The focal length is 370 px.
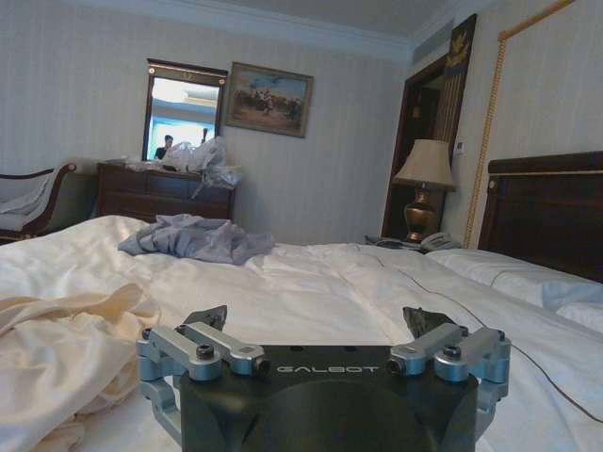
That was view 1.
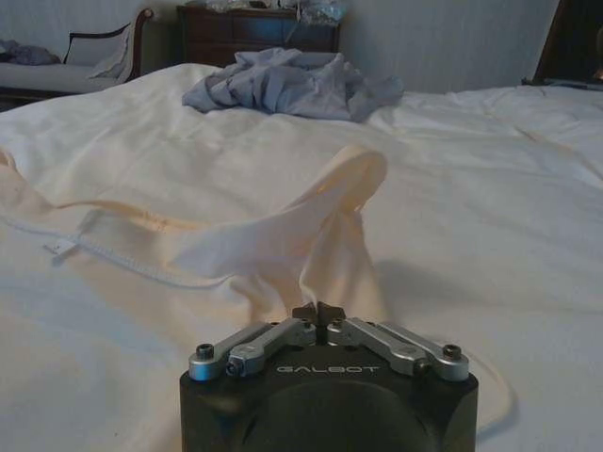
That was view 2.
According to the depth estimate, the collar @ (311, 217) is twenty-six centimetres from the camera.
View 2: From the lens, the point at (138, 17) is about two hundred forty-one centimetres away.
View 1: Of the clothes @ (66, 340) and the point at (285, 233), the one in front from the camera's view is the clothes @ (66, 340).
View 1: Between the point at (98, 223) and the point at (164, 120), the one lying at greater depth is the point at (164, 120).
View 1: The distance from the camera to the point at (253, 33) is three hundred fifty-six centimetres.
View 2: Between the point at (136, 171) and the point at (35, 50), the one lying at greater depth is the point at (35, 50).
